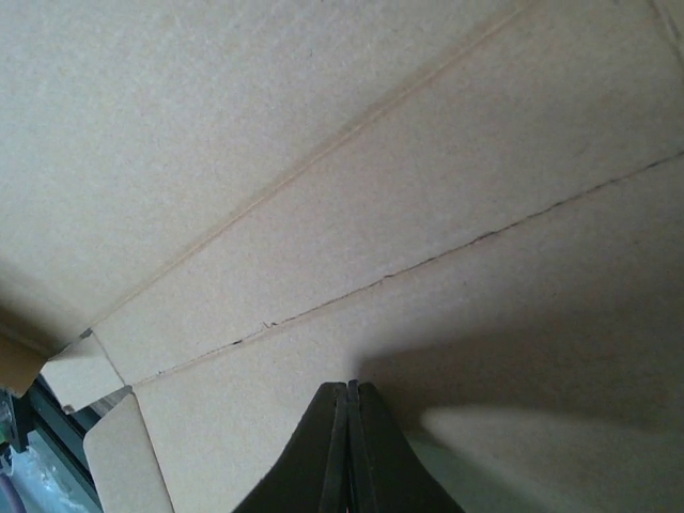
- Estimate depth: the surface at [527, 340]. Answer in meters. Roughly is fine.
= 0.08
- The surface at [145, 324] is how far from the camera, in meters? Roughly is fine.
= 0.16
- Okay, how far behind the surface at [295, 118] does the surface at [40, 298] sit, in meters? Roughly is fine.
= 0.07
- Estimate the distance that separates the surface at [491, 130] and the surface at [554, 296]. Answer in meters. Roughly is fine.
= 0.03
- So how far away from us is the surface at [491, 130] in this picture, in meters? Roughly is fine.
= 0.08
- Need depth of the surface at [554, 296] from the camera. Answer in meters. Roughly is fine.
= 0.08
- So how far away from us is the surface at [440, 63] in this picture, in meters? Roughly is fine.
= 0.08
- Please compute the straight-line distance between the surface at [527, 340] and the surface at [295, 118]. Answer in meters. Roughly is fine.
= 0.07
